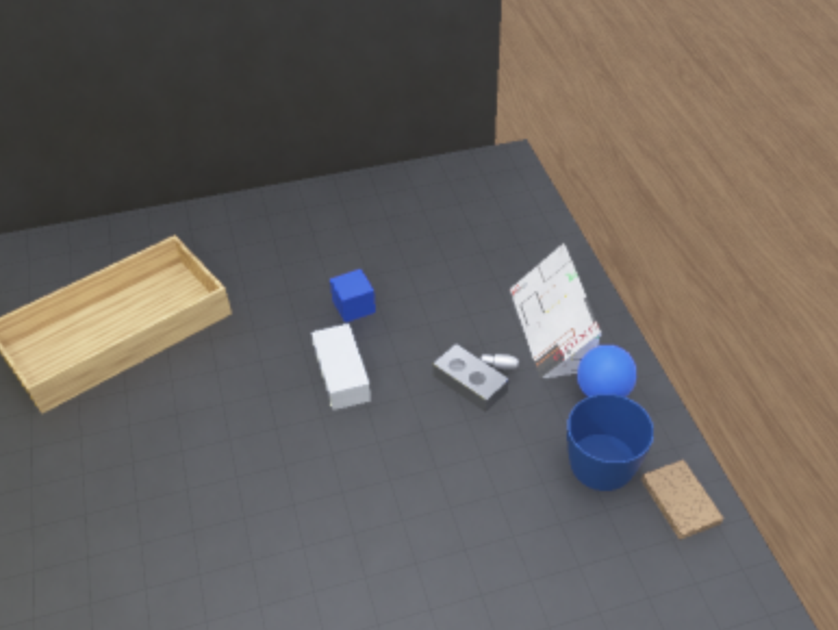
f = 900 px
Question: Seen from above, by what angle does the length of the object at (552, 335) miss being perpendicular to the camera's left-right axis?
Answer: 8°

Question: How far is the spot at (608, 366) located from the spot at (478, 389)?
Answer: 5.0 inches

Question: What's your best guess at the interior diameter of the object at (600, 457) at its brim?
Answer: 2.9 inches

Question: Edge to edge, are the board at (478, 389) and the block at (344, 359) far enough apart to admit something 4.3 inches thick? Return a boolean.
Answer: False

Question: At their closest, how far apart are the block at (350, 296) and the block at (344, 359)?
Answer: 1.1 inches

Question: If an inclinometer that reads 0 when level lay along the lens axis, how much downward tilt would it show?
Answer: 46°

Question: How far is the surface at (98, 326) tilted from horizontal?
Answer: 0°

